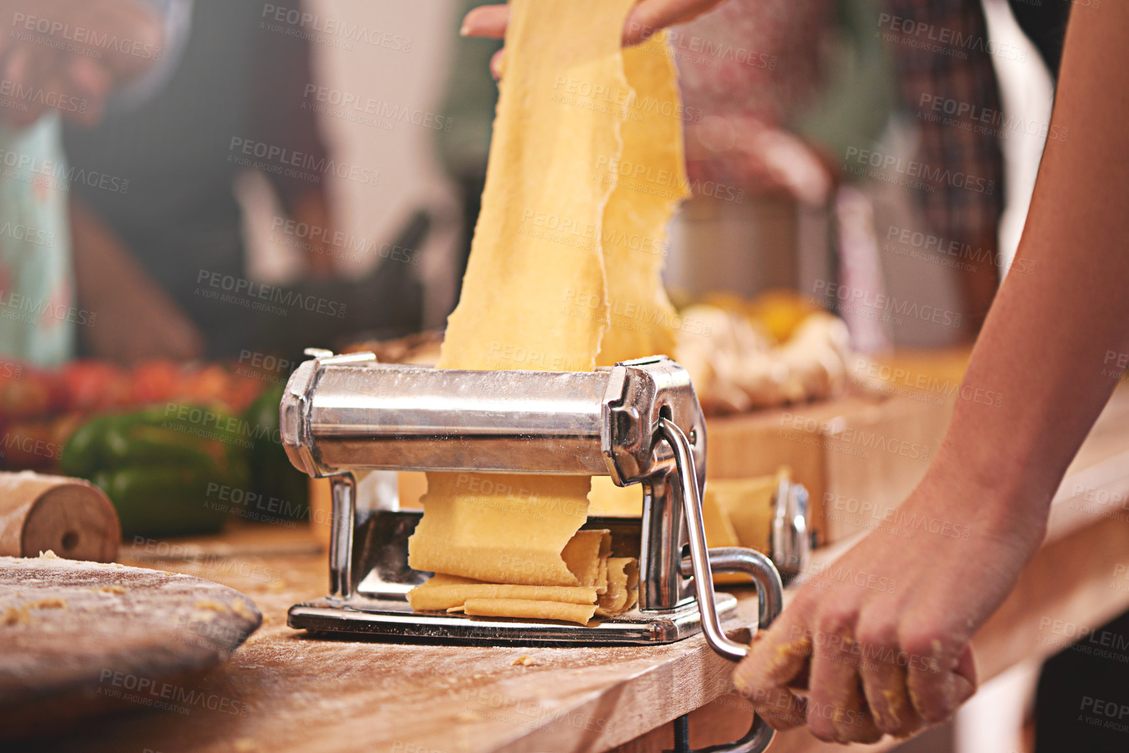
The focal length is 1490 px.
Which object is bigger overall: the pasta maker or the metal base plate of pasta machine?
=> The pasta maker
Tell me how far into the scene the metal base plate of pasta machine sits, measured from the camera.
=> About 62.9 centimetres
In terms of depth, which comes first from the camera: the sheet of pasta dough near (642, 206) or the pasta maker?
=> The pasta maker
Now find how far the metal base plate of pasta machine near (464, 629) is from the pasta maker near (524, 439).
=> About 8.5 centimetres
